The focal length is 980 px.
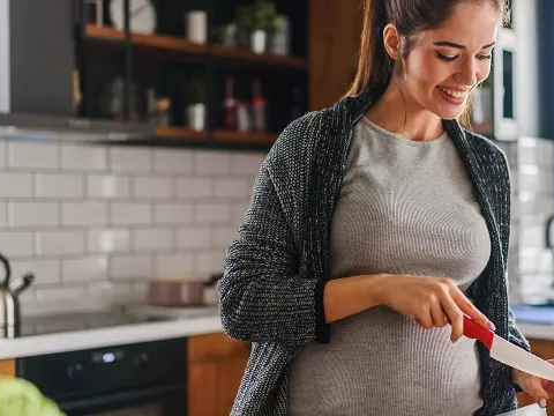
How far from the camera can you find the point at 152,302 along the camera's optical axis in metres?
3.71

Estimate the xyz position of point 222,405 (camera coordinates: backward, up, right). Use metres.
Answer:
(-3.37, -0.67, -0.18)

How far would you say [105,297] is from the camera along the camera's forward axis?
3780mm

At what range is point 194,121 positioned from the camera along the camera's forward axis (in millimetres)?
3901

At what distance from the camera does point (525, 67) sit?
3.91 metres

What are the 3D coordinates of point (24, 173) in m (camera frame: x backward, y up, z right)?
(-3.54, 0.12, -0.88)

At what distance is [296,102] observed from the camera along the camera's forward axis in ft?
14.3

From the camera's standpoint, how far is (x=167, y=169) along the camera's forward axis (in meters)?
3.96

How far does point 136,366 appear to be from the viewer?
3115 mm

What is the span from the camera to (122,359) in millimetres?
3077

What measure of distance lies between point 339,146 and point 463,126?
13.7 inches

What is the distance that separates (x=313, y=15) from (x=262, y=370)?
290 cm

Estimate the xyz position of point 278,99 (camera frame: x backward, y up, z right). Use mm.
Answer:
(-4354, 477, 8)

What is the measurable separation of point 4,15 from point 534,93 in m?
2.08

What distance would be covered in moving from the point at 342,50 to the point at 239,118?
54 centimetres

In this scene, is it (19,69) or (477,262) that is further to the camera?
(19,69)

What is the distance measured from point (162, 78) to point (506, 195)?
248 cm

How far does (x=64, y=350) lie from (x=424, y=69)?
175 cm

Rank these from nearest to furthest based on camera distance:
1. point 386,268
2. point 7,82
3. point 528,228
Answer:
point 386,268
point 7,82
point 528,228

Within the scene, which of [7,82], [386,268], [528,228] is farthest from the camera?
[528,228]

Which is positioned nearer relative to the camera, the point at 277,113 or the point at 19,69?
the point at 19,69

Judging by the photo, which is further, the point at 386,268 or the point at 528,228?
the point at 528,228

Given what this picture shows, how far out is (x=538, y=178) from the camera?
3853 mm
